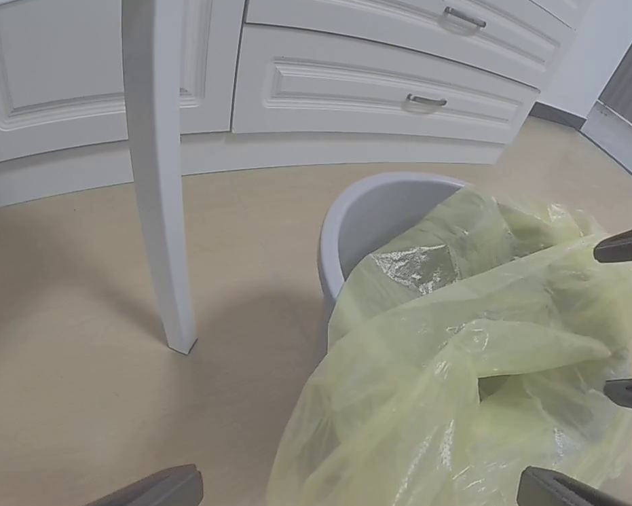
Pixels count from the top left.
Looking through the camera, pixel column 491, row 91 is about 75 cm away.
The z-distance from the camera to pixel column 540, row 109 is 173 cm.
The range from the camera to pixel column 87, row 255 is 45 cm.
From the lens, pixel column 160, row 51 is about 18 cm away.
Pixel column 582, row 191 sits 111 cm from the camera.
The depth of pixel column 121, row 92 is 46 cm.
